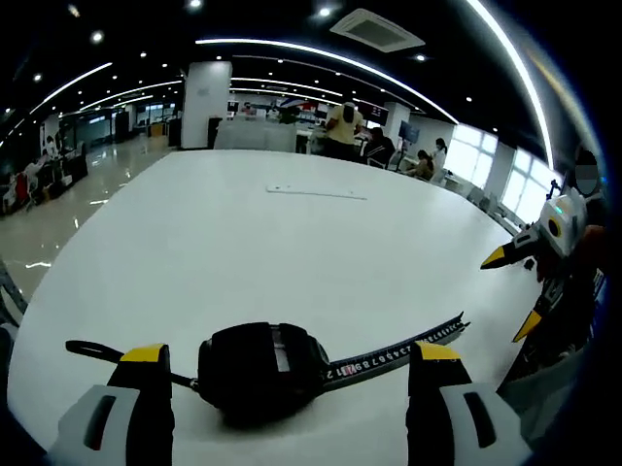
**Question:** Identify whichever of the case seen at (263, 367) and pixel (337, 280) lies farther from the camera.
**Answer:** pixel (337, 280)

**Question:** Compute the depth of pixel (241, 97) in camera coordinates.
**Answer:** roughly 508.5 cm

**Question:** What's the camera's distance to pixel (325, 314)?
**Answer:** roughly 22.4 cm

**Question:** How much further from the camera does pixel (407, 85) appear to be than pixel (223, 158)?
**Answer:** roughly 287.2 cm

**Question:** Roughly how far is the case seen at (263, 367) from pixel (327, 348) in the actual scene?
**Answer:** roughly 11.3 cm

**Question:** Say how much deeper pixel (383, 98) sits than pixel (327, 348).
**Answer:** roughly 521.5 cm

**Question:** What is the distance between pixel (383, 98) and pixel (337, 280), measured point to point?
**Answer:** roughly 789.5 cm

